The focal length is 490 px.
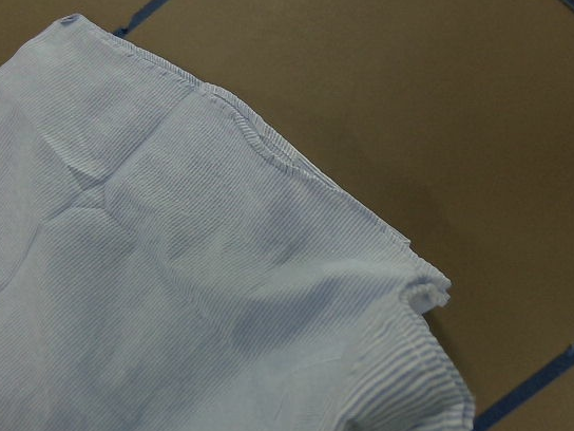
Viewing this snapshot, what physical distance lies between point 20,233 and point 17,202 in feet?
0.084

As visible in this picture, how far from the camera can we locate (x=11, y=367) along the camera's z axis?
0.373m

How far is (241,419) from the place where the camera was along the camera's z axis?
0.309m

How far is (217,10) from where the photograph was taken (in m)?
0.388

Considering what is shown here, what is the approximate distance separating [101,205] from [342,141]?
18.8 cm

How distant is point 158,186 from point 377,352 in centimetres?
23.1

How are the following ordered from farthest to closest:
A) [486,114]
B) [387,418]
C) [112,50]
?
1. [112,50]
2. [486,114]
3. [387,418]

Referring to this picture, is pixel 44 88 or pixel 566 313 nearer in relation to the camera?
pixel 566 313

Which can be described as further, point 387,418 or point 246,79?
point 246,79

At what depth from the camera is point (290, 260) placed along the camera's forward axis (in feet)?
1.119

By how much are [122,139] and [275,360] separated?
20.1 cm

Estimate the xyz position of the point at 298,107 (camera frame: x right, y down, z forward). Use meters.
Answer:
(0.008, -0.081, 0.367)

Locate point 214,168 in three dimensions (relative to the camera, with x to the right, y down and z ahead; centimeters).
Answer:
(-5.4, -3.5, 36.3)

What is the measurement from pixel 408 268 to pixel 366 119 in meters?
0.117

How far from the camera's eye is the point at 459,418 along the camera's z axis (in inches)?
7.35

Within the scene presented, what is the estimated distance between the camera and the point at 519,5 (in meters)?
0.348

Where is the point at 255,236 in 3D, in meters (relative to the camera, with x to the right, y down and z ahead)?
(-0.022, 0.015, 0.348)

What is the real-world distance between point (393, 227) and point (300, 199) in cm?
6.9

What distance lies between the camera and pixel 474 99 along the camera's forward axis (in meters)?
0.346

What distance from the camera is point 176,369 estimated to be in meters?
0.346

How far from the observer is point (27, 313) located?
0.377 m

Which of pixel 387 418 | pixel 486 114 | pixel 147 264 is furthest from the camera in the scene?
pixel 147 264
